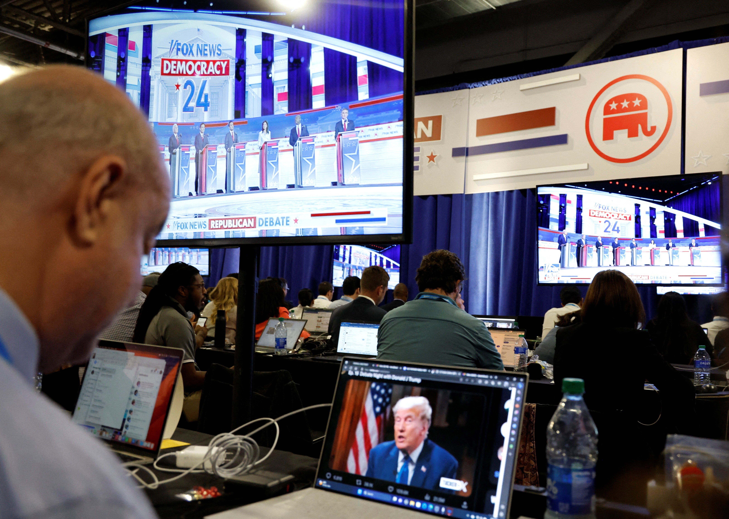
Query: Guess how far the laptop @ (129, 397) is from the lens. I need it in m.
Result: about 1.42 metres
